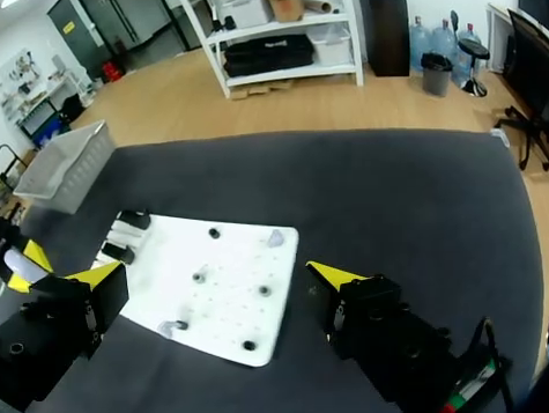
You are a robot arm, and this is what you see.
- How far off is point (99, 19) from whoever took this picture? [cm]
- 227.4 cm.
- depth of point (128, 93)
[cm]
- 273.2 cm.
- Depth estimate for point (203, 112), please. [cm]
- 187.7 cm.
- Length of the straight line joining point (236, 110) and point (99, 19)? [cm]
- 330.3 cm.
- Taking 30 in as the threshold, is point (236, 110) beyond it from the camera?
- Yes.
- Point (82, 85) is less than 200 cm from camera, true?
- No.
